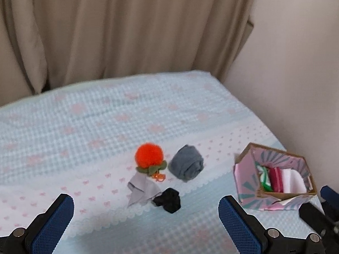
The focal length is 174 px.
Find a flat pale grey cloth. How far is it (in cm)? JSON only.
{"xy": [143, 190], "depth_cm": 42.8}
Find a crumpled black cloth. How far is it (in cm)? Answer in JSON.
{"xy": [167, 199], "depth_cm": 40.3}
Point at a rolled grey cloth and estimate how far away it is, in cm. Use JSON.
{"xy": [186, 163], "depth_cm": 44.1}
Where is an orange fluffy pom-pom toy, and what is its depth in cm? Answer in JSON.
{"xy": [148, 157], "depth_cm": 44.8}
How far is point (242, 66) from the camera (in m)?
0.86
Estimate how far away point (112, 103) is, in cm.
61.5
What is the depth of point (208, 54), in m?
0.88
